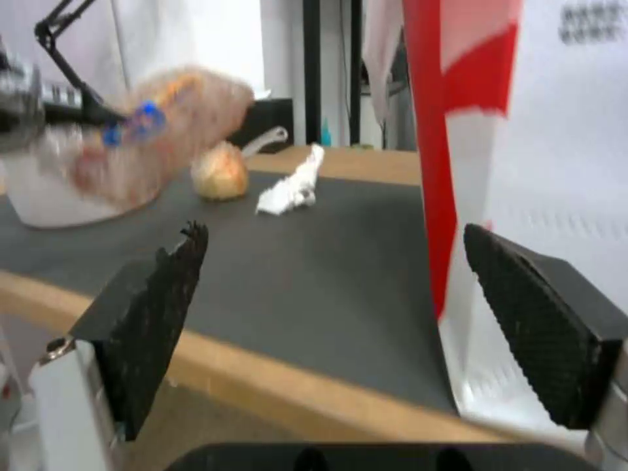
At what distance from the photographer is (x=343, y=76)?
145.9cm

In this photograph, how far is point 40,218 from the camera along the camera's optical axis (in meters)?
0.43

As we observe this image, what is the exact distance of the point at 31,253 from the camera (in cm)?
38.6

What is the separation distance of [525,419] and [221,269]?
0.932ft

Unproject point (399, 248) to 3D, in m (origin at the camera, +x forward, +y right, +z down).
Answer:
(0.379, 0.101, 0.013)

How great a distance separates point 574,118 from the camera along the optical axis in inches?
5.57

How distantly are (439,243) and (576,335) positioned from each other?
0.14 meters

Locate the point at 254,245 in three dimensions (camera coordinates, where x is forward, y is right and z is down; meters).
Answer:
(0.394, -0.074, 0.011)

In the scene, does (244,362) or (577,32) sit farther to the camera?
(244,362)

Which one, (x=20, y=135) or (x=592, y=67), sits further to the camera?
(x=20, y=135)

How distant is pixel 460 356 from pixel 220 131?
0.33 meters

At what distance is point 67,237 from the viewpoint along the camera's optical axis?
41.8 cm

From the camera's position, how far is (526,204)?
0.16 metres

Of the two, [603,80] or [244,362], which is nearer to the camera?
[603,80]

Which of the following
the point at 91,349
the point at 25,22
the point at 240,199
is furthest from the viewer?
the point at 25,22

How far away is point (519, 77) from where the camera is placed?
148mm

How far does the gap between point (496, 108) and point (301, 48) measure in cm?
104.2

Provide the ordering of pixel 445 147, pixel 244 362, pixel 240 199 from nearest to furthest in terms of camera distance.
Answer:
pixel 445 147
pixel 244 362
pixel 240 199

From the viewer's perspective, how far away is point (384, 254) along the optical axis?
0.37 m

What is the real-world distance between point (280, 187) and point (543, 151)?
0.41 m

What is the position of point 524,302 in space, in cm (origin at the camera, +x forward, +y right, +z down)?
(9.2, 6.1, 1.5)

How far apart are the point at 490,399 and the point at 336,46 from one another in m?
1.33

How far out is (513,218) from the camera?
0.527ft
